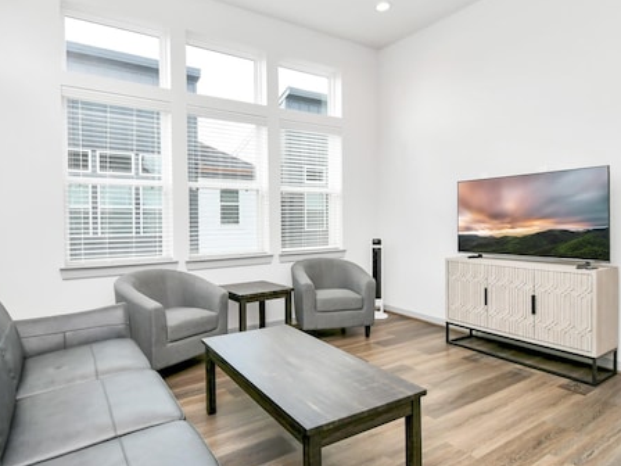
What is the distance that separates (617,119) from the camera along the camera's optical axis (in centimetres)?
321

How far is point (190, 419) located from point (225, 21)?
372 cm

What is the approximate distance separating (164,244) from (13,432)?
2434 mm

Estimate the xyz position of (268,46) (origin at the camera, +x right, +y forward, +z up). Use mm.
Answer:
(-476, 4338, 2077)

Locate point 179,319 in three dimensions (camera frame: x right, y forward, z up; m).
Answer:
(-1.03, 3.09, -0.68)

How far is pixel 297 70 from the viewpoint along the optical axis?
4.76m

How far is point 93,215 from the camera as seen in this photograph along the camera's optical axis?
11.4ft

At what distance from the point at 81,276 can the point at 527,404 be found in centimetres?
355

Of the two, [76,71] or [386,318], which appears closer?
[76,71]

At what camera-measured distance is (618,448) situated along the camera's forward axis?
2213 millimetres

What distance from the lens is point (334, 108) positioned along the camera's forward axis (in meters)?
5.04

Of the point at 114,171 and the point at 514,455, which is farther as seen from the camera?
the point at 114,171

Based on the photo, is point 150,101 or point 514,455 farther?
point 150,101

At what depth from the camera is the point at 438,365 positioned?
3375 mm

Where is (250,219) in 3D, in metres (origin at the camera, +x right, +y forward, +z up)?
(-0.68, 4.38, 0.15)

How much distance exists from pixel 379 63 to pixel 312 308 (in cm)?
339

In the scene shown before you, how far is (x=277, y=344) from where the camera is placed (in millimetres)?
2421

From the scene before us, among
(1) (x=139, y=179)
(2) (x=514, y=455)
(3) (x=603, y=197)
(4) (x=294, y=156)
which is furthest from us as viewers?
(4) (x=294, y=156)

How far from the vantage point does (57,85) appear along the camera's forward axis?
10.5ft

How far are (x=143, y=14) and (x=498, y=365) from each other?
441cm

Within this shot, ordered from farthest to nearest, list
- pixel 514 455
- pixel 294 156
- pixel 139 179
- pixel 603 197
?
pixel 294 156
pixel 139 179
pixel 603 197
pixel 514 455

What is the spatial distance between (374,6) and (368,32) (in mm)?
607

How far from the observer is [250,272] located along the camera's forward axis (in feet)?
14.2
